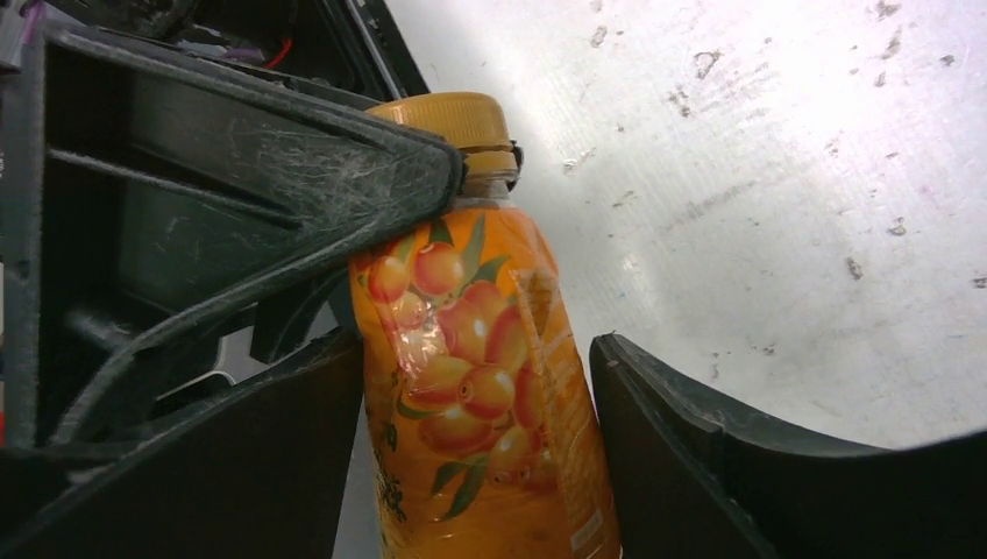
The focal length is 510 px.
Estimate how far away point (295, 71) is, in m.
0.38
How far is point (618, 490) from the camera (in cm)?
11.9
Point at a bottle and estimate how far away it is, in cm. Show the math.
Location: (495, 492)
Endpoints: (365, 345), (567, 321)
Size in the image = sqrt((567 - 365)^2 + (345 - 321)^2) = 203 px
Physical size ≈ 4.3 cm
Depth = focal length * physical size / size in the image = 510 * 4.3 / 203 = 10.8 cm
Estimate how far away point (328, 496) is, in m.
0.11
